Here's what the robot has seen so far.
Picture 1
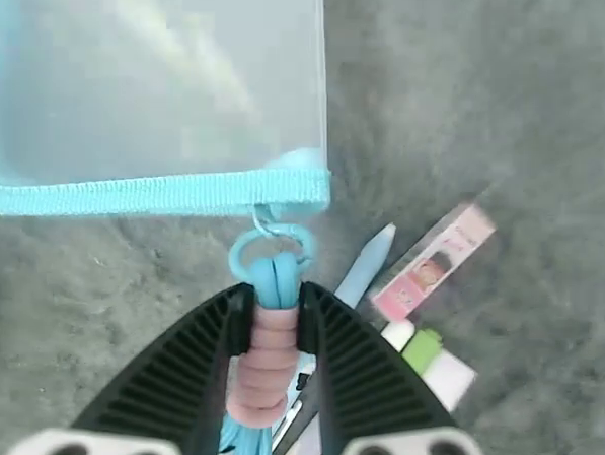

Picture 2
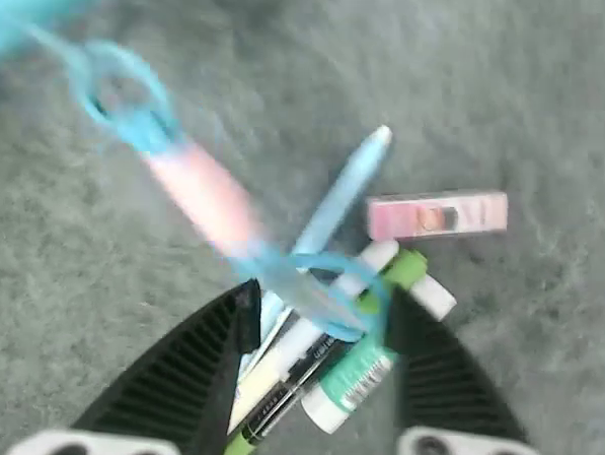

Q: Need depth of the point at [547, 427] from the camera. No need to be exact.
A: 0.23 m
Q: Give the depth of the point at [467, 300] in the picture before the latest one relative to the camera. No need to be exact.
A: 0.21 m
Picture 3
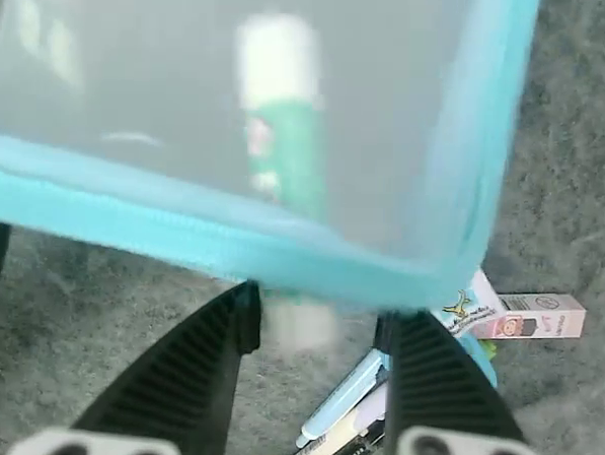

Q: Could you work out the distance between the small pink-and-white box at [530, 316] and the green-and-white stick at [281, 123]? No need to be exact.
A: 0.14 m
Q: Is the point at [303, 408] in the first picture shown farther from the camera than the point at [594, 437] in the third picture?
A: No
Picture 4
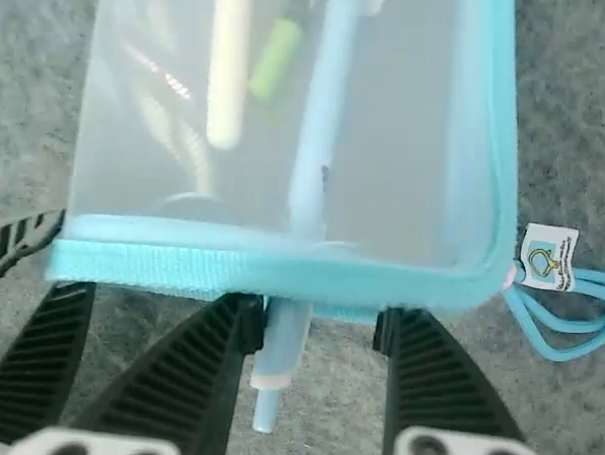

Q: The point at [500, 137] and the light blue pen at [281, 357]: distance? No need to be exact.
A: 0.09 m
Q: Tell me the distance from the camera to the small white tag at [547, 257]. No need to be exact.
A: 0.22 m
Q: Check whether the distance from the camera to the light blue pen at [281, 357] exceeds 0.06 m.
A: Yes
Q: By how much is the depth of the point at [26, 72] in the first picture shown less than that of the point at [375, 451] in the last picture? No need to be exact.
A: 0.05 m
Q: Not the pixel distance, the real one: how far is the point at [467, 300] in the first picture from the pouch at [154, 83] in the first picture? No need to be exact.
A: 0.17 m
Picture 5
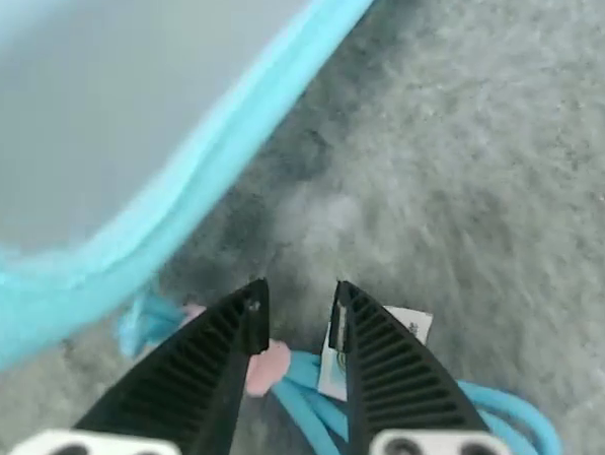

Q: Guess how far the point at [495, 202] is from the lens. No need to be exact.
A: 0.16 m
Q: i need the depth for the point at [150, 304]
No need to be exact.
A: 0.12 m
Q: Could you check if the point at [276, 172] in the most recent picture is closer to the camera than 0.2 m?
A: Yes
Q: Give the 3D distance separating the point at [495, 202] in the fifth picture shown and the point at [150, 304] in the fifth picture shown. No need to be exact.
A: 0.12 m
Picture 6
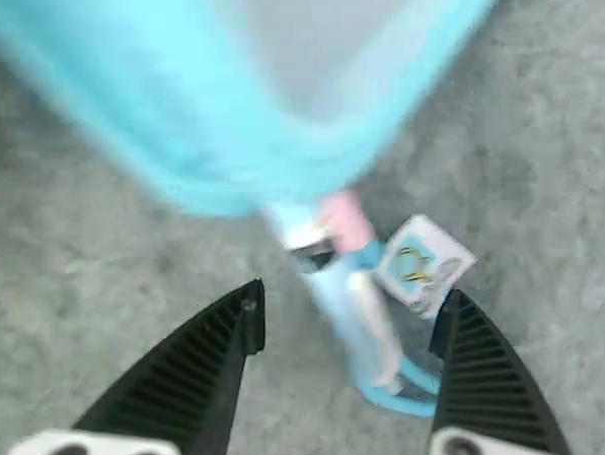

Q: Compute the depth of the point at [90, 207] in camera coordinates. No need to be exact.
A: 0.15 m
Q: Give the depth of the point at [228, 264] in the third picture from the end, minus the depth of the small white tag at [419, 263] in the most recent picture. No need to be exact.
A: -0.06 m
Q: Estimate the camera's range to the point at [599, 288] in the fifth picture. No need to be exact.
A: 0.16 m
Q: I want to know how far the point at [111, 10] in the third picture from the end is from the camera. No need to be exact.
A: 0.20 m
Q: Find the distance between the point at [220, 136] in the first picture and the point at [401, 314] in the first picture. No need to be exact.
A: 0.11 m
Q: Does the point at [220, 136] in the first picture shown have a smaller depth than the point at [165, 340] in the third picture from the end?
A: No
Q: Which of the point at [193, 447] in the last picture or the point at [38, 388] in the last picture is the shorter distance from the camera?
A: The point at [193, 447] in the last picture
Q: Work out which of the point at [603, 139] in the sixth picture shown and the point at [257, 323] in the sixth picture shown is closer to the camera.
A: The point at [257, 323] in the sixth picture shown
